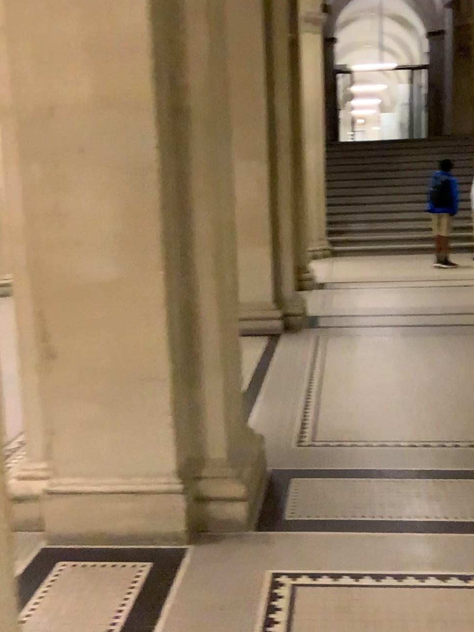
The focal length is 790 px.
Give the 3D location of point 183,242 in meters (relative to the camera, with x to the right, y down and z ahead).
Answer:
(-0.22, -0.30, 3.28)

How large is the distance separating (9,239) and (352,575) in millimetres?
1964

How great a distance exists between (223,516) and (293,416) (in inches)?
60.0

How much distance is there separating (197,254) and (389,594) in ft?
5.00

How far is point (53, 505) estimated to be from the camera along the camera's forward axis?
3390 millimetres

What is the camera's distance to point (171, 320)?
3.28 metres

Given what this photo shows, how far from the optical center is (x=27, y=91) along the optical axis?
10.5 feet

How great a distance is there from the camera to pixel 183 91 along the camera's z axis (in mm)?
3160

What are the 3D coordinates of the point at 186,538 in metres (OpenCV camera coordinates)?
(-0.21, 0.93, 3.34)

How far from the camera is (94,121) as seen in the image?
3.09 metres

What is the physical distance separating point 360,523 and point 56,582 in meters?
1.26

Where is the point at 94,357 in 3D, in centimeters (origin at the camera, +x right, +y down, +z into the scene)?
(-58, 17, 327)

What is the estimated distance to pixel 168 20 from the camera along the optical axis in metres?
3.10

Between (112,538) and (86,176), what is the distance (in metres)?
1.50

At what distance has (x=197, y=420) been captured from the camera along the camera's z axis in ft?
11.3

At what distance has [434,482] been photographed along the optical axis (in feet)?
12.4

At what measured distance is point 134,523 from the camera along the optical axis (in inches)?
132
